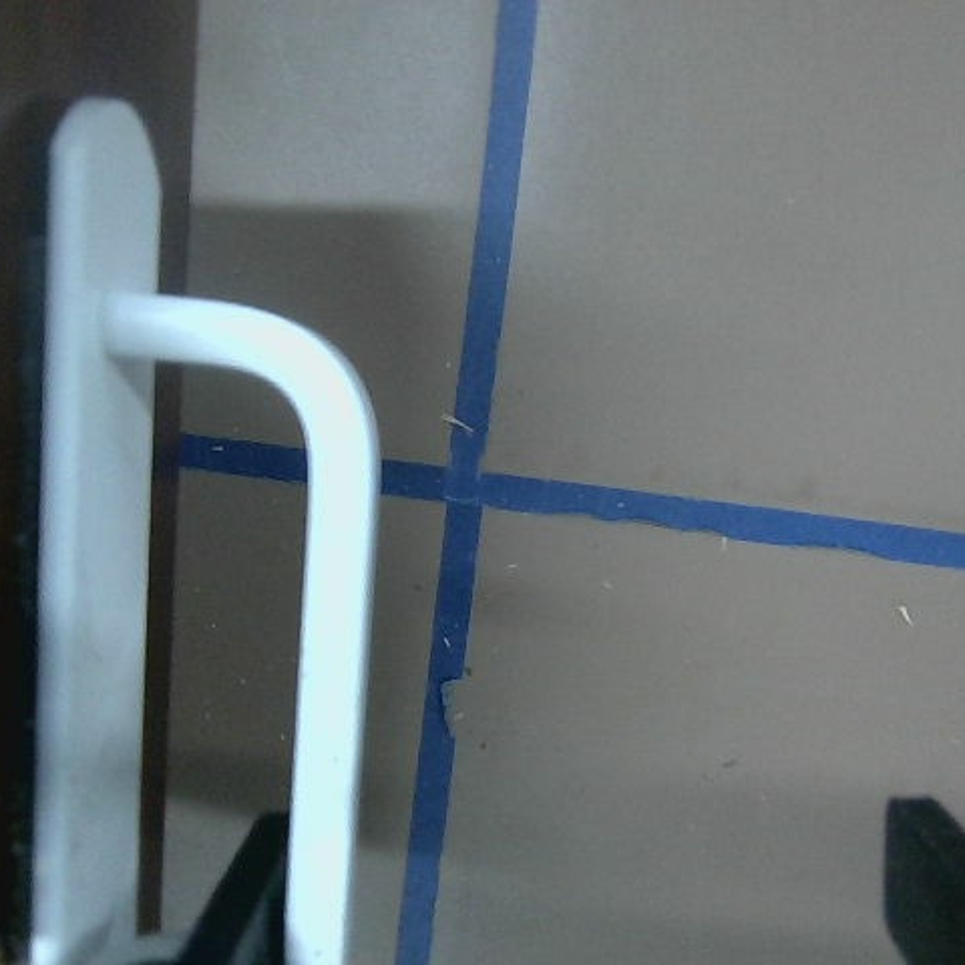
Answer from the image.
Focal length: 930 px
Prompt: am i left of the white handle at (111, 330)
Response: No.

